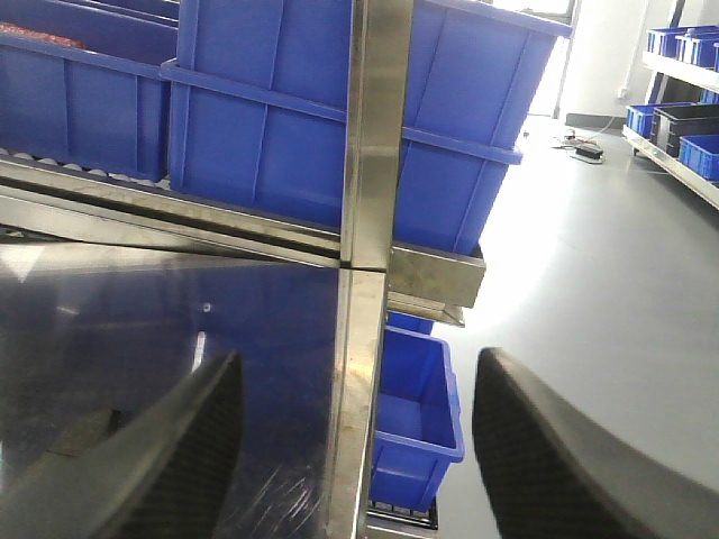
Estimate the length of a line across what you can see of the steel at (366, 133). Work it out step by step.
True size ≈ 6.1 cm
Endpoints: (347, 132), (400, 135)
Size in the image = sqrt((400 - 347)^2 + (135 - 132)^2) = 53 px
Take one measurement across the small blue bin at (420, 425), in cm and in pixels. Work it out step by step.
True size ≈ 40.4 cm
Endpoints: (413, 508), (429, 337)
Size in the image = sqrt((429 - 413)^2 + (508 - 337)^2) = 172 px
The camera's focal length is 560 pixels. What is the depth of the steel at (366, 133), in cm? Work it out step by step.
Depth = focal length * true size / size in the image = 560 * 6.1 / 53 = 64.5 cm
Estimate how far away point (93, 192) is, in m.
0.750
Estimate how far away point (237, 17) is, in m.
0.687
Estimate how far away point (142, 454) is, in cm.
7.7
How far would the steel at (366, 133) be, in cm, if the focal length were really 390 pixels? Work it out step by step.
Depth = focal length * true size / size in the image = 390 * 6.1 / 53 = 44.9 cm
